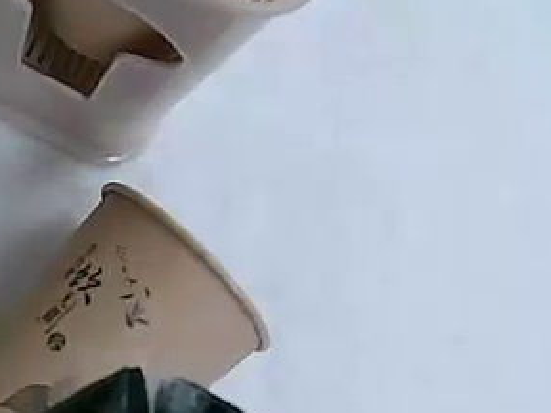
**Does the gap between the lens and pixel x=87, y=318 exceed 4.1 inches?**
Yes

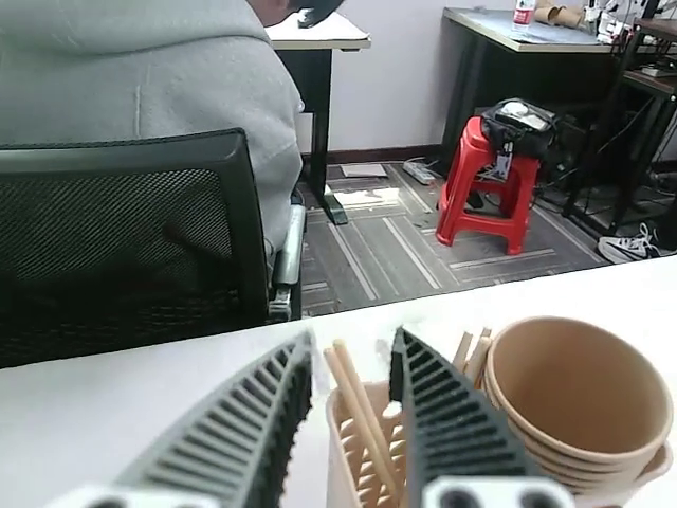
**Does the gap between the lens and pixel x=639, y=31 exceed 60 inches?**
Yes

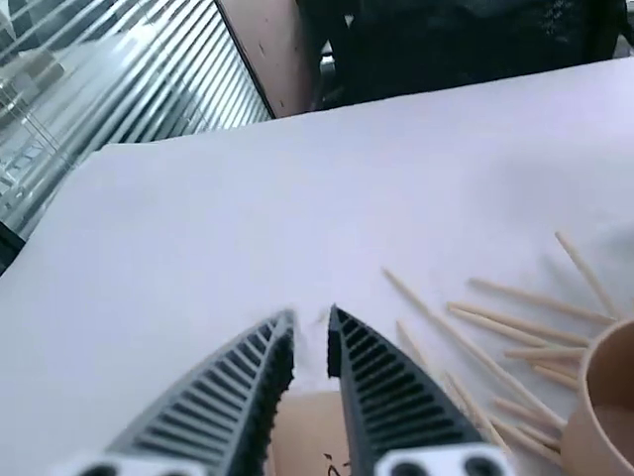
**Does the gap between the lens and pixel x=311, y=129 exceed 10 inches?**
Yes

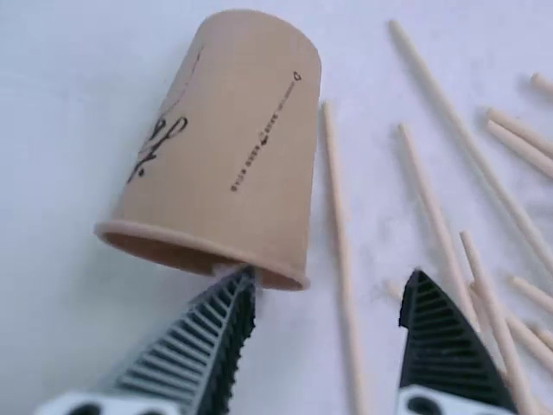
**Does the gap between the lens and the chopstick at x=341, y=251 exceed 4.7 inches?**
Yes

